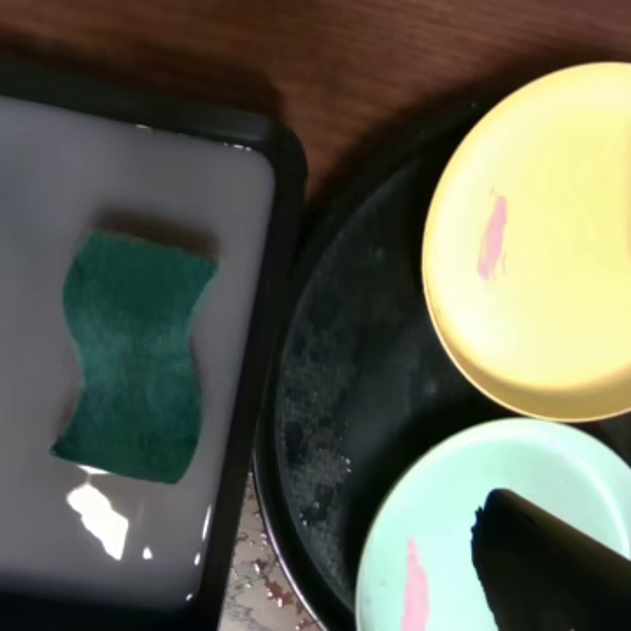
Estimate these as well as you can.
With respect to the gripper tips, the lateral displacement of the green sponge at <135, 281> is 45 mm left.
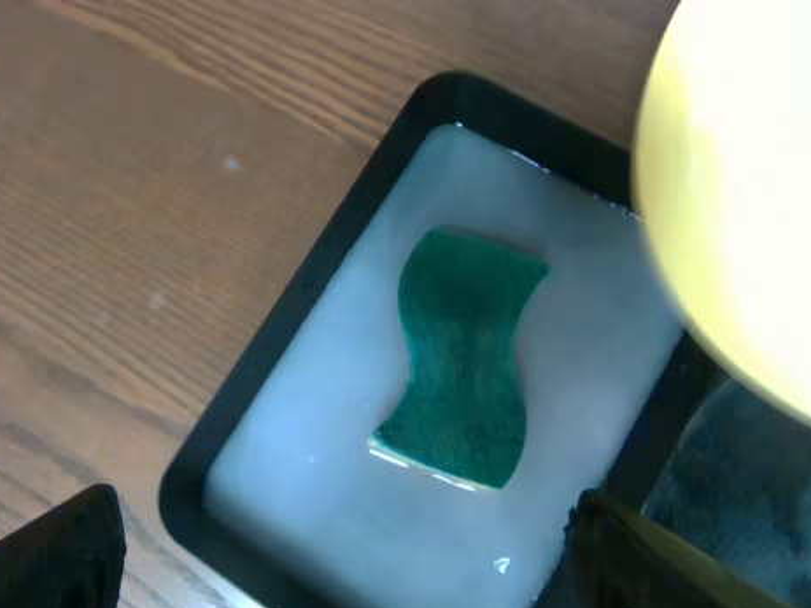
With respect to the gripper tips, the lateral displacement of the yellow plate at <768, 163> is 127 mm right.
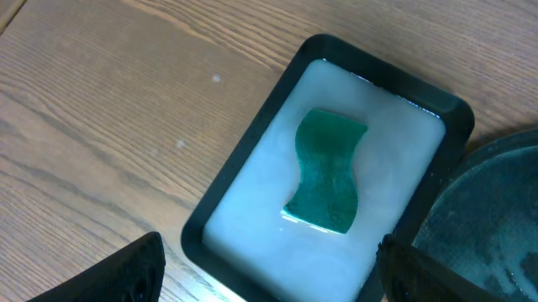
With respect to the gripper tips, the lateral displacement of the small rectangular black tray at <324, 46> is 57 mm right.
